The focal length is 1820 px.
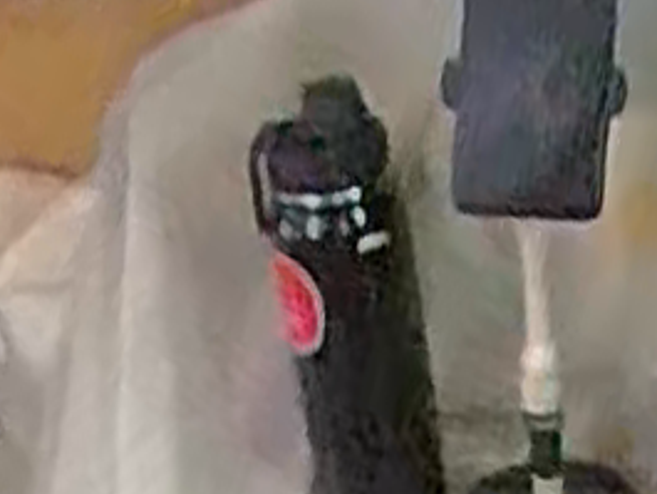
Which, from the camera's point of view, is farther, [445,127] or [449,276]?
[449,276]

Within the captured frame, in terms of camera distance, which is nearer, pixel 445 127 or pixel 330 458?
pixel 445 127

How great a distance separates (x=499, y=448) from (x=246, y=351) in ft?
0.564

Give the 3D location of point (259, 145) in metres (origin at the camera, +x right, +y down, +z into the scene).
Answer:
(-0.041, -0.060, 1.086)

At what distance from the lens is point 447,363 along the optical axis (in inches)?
45.77

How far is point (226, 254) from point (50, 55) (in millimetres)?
301

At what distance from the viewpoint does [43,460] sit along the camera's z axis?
120.8 centimetres

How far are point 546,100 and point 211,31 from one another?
0.219m

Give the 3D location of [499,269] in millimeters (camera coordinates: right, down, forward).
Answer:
(100, 13, 1066)

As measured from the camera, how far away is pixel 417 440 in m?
1.092

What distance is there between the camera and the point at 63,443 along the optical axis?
119.9cm

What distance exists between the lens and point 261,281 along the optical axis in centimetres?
109.6

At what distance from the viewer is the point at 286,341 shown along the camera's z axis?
1102mm

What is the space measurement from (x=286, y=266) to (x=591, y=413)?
21.6 cm

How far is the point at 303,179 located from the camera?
3.430 feet

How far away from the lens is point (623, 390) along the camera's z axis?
111.9 cm

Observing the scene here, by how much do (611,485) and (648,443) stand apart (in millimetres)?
41

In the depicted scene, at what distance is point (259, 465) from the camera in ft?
3.704

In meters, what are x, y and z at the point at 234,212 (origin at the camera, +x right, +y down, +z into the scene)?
(-0.058, -0.021, 1.117)

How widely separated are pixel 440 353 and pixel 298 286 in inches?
5.44
